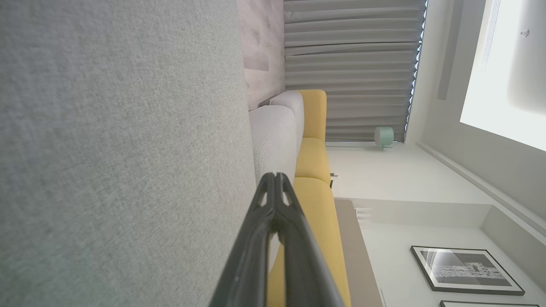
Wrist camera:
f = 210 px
Q1. Estimate depth: pixel 315,106. Use a full sentence.
A1. From the look of it, pixel 315,106 is 2.77 m from the camera.

Q2. Is pixel 323,114 or pixel 182,17 the nearer one? Use a full sentence.
A2. In the comparison between pixel 323,114 and pixel 182,17, the closer to the camera is pixel 182,17.

Q3. Quick check: how far is pixel 315,106 from pixel 477,227? Use a full sentence.
A3. Pixel 315,106 and pixel 477,227 sit about 2.14 m from each other.

Q4. What's the z-distance of pixel 350,233 from the camera? Use a full sentence.
A4. The image puts pixel 350,233 at a depth of 1.57 m.

Q5. In this picture, how far from the camera is pixel 477,227? Use a full sentence.
A5. The distance between the lens and pixel 477,227 is 1.91 m.

Q6. Estimate the distance between the camera and pixel 418,18. Use a full sentence.
A6. From where the picture was taken, pixel 418,18 is about 2.88 m away.

